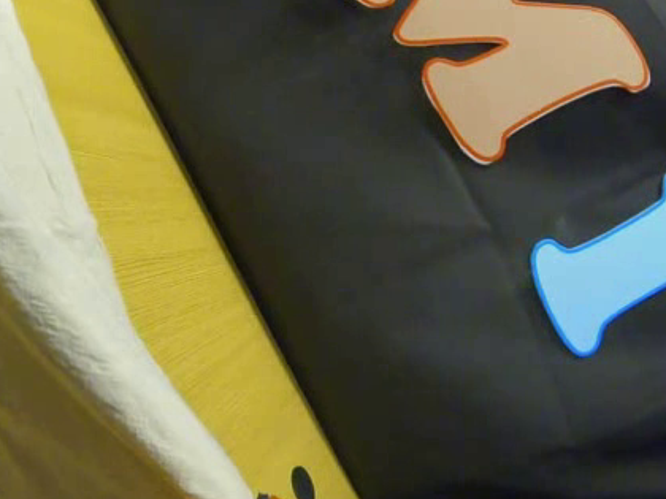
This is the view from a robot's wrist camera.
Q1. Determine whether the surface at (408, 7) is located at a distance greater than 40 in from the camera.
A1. no

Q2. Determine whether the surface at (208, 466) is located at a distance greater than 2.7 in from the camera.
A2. yes

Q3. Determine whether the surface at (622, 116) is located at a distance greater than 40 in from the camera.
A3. no

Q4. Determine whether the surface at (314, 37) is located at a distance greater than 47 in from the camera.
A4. no

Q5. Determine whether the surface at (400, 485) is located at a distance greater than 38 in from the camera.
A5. no

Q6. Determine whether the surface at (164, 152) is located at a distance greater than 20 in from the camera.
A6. yes

